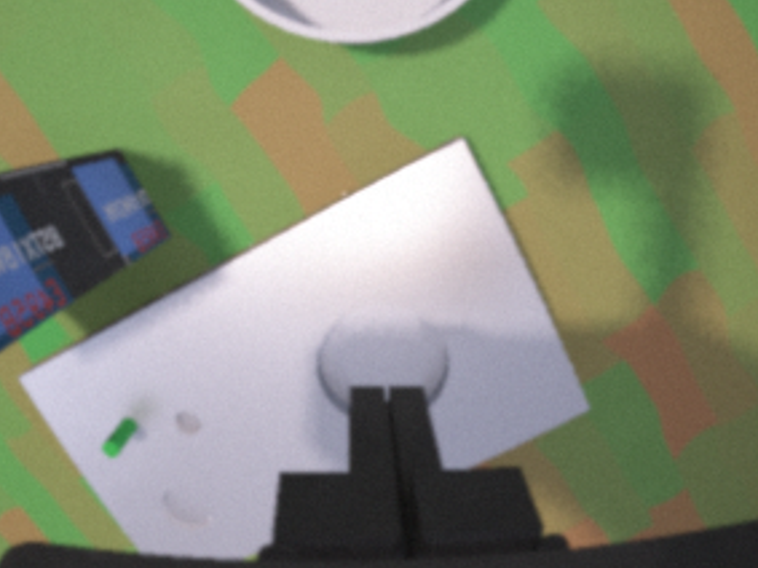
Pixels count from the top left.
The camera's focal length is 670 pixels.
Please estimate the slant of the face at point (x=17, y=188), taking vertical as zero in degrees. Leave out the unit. 0
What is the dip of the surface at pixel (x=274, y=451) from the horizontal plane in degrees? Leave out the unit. 0
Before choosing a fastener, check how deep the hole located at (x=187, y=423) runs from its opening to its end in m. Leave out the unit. 0.004
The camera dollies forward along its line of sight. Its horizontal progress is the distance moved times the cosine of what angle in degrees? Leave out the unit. 75
